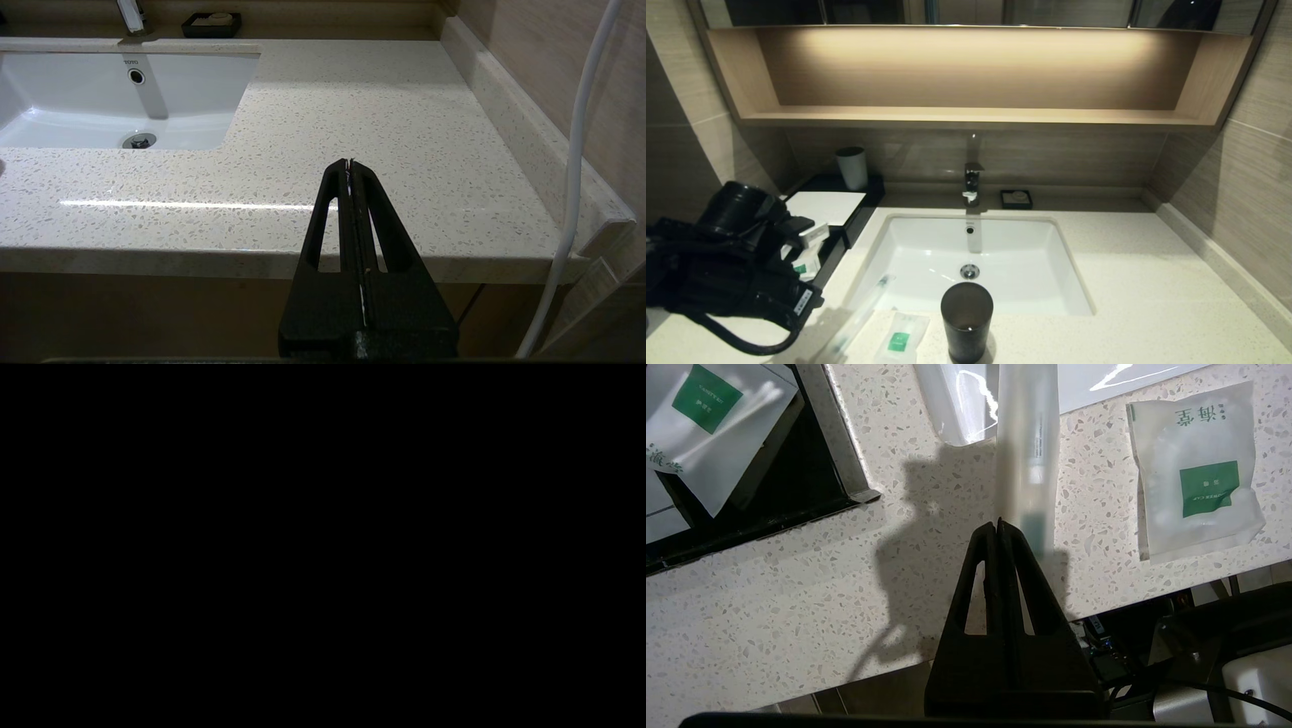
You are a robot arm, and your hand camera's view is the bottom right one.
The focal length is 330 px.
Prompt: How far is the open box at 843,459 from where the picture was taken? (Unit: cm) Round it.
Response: Approximately 18 cm.

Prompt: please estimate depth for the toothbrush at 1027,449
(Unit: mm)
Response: Around 187 mm.

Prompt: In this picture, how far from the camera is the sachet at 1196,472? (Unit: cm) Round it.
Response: Somewhere near 18 cm.

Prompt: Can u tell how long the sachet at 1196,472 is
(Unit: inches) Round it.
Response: Around 4 in long.

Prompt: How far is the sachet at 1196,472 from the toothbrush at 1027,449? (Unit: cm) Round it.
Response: About 9 cm, straight-line.

